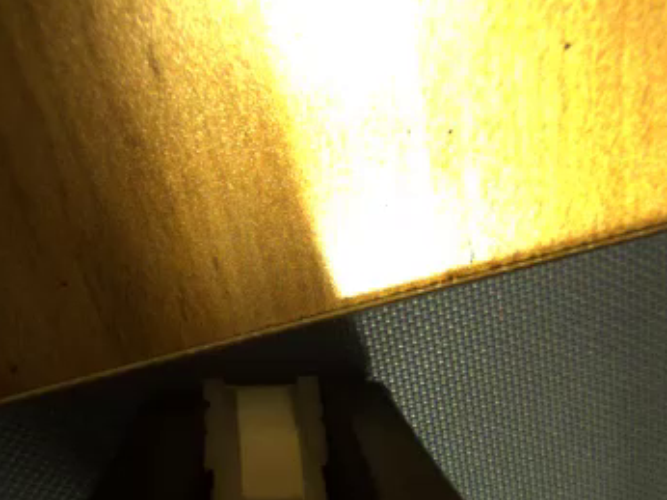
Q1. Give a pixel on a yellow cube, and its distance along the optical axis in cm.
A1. No yellow cube visible.

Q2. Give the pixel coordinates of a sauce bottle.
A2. No sauce bottle in view.

